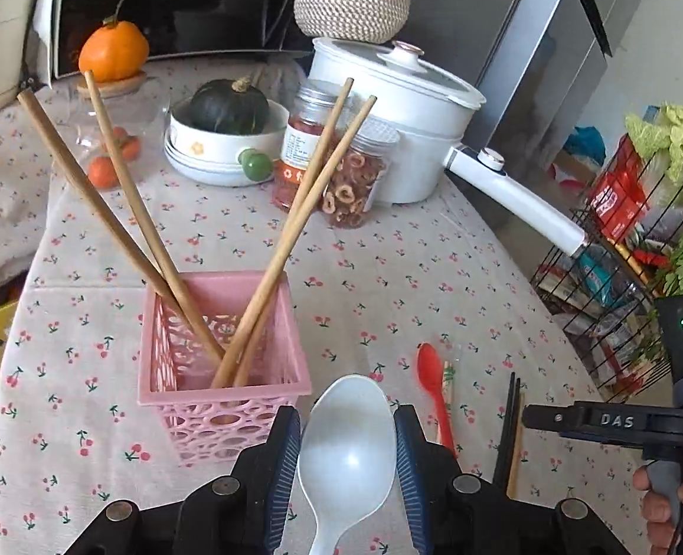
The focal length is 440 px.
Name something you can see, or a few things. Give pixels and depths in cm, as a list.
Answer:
- white plastic spoon (346,457): 11.5 cm

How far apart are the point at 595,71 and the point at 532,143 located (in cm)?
43.4

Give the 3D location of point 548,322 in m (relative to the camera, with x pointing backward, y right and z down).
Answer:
(-0.409, 0.265, 0.051)

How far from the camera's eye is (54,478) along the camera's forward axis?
0.502 feet

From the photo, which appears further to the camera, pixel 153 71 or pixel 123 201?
pixel 153 71

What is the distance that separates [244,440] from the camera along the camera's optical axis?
0.616 feet

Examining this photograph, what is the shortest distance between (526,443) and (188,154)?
457 mm

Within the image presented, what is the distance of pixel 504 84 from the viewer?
543 millimetres

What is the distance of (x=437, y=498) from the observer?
0.063 meters

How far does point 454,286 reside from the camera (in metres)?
0.402

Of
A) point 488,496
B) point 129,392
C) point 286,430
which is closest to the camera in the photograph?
point 488,496

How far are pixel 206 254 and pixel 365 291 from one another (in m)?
0.159

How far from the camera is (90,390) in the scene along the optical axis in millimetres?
207

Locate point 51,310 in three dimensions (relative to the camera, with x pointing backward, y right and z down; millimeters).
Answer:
(-235, -246, 19)

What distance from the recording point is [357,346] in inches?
12.04

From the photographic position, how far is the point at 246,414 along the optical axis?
16.4cm

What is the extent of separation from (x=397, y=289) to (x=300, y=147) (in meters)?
0.177
